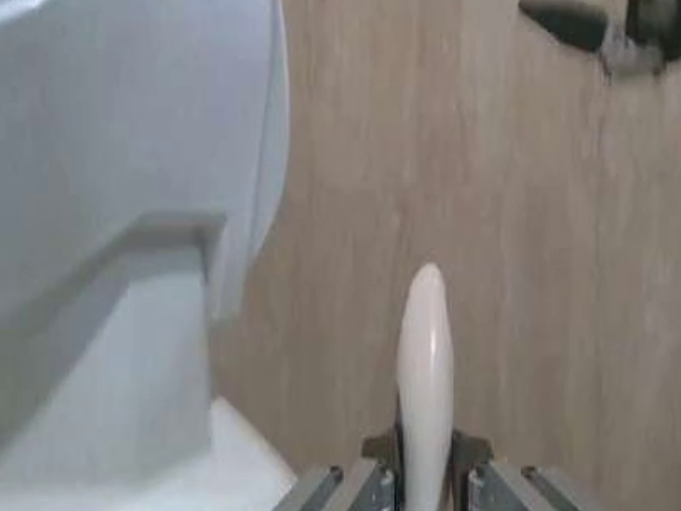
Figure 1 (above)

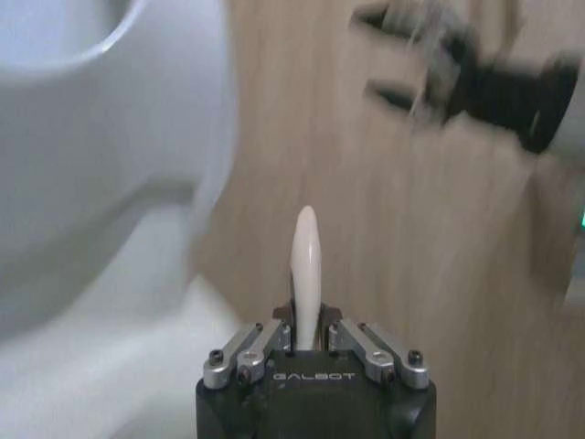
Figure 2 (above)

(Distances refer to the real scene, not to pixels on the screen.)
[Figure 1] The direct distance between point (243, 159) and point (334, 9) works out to 37.0cm.
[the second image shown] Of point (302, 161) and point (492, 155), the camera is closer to point (492, 155).
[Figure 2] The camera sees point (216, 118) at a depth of 25.3cm.
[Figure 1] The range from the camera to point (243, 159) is 25.9cm.
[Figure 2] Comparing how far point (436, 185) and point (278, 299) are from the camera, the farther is point (278, 299).
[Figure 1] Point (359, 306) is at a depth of 58.3cm.
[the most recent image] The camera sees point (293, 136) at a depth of 56.0cm.
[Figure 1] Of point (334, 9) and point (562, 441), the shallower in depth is point (562, 441).
